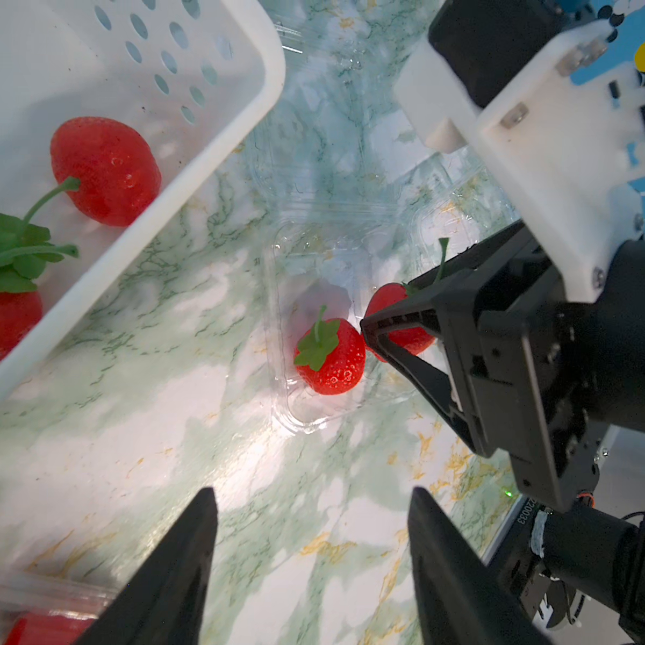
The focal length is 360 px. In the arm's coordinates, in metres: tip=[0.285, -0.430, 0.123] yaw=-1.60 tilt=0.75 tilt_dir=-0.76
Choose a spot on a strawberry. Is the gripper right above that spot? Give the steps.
Strawberry: at (100, 151)
Where the gripper would land: (195, 423)
Offset right in the picture: about -0.046 m
Offset up in the picture: about 0.111 m
Picture right, in the arm's axes = (cos(yaw), sin(yaw)) = (cos(-1.60), sin(-1.60)) = (-0.029, -1.000)
Picture up, in the arm's axes = (-sin(yaw), cos(yaw)) = (1.000, -0.029)
Move = offset right * picture right + offset up * picture up = -0.046 * (-0.029, -1.000) + 0.111 * (1.000, -0.029) = (0.112, 0.043) m
Goal = tip + move = (0.285, -0.430) + (0.112, 0.043) = (0.397, -0.387) m
Distance to move = sqrt(0.112^2 + 0.043^2) = 0.120 m
Lined up (within 0.02 m)? 0.120 >= 0.02, so no
